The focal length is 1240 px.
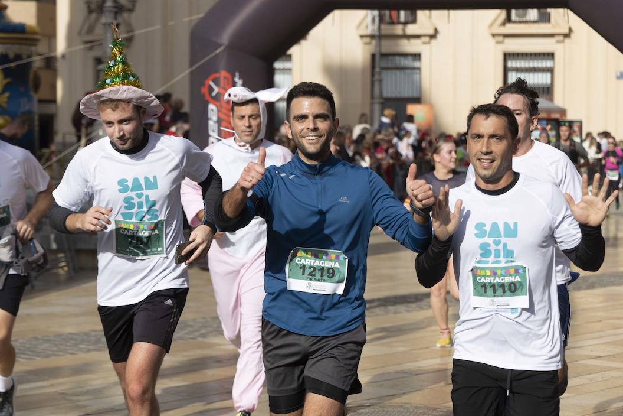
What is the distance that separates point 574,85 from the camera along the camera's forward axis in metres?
40.4

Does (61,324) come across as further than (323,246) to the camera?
Yes

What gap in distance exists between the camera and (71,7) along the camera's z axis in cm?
4410

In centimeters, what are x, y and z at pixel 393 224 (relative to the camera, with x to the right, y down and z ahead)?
(32, 7, 489)

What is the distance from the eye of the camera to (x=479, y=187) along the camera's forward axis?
4780 mm

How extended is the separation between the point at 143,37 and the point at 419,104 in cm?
936

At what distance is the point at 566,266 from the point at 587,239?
1214mm

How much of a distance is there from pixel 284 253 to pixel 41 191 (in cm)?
265

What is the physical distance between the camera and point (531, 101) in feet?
19.8

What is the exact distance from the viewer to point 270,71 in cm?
1445

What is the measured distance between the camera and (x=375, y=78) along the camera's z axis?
37.5 meters

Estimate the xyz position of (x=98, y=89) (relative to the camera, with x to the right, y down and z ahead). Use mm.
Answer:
(-964, -536, 5648)

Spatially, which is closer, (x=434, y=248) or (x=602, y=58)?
(x=434, y=248)

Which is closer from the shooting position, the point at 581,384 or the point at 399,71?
the point at 581,384

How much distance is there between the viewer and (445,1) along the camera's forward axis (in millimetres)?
13806

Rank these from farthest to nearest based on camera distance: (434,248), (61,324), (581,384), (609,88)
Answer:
(609,88) → (61,324) → (581,384) → (434,248)

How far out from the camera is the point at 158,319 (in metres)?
5.47

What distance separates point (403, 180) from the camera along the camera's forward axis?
27143 millimetres

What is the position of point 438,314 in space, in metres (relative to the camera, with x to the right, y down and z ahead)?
(1.02, 0.85, 9.95)

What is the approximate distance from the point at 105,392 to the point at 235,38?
6.54 metres

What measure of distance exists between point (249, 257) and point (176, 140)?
1.72 meters

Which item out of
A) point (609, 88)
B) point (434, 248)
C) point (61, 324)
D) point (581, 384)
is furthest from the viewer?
point (609, 88)

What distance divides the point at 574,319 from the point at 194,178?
660 centimetres
